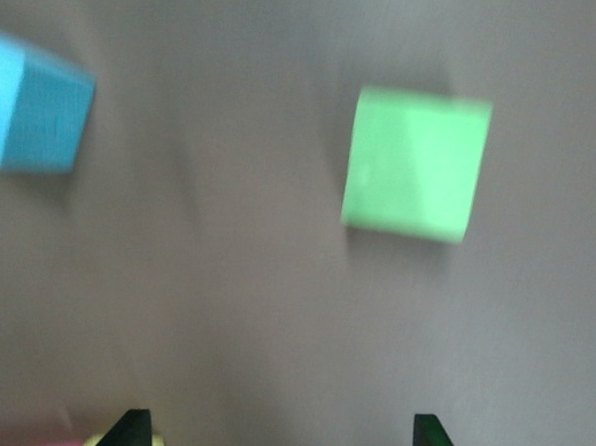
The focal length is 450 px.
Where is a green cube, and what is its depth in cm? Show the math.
Position in the image: (416, 142)
Opposite edges: (351, 153), (478, 174)
Apparent size = √((478 - 351)² + (174 - 153)²) = 129 px
Actual size ≈ 6.0 cm
Distance = focal length · actual size / apparent size = 450 · 6.0 / 129 = 20.9 cm
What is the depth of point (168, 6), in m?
0.267
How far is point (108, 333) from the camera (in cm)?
31.9
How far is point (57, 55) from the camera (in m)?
0.282
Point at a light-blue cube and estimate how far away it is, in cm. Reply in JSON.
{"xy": [15, 103], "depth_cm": 23.2}
